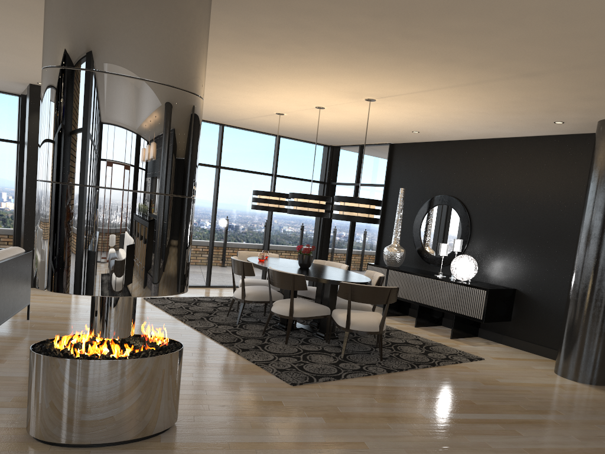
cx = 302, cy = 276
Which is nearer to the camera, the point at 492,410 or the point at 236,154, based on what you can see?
the point at 492,410

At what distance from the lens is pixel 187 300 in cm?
756

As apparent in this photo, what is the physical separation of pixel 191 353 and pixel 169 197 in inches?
93.8

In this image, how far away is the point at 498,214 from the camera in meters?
7.07

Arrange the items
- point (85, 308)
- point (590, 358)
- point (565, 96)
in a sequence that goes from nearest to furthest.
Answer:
point (565, 96)
point (590, 358)
point (85, 308)

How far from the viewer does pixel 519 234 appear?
6811mm

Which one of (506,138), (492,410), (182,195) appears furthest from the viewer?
(506,138)

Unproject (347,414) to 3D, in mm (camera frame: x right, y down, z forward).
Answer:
(342, 1036, 3942)

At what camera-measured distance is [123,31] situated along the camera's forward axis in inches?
107

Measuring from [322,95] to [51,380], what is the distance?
411 centimetres

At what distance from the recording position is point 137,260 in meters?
2.93

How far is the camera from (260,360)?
4999 mm

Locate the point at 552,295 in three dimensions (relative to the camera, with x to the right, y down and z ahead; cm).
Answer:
(309, 23, 645)

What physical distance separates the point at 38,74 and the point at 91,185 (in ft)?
14.5

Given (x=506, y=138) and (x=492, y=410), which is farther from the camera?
(x=506, y=138)

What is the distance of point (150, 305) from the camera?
6.97 meters

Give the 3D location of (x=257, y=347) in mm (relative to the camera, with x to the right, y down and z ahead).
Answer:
(-471, 738, 5434)

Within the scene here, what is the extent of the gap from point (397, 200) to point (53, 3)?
6536 mm

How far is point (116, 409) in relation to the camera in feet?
9.86

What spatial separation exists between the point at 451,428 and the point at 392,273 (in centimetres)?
412

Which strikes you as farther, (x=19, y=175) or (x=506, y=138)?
(x=19, y=175)

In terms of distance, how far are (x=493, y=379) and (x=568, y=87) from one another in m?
2.79

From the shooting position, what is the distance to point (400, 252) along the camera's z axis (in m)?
7.95
